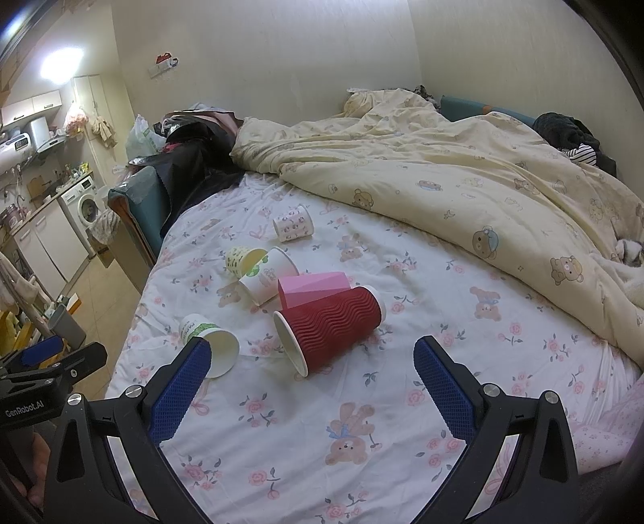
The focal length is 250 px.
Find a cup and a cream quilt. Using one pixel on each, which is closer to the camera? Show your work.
Cup: at (316, 331), depth ~ 26.5 cm
Cream quilt: at (484, 184), depth ~ 44.4 cm
Comparison: 26.5 < 44.4
Closer: cup
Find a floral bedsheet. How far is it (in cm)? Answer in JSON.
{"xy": [354, 441], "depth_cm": 21.6}
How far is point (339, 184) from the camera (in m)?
0.576
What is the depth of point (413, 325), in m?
0.318
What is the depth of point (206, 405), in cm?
26.8
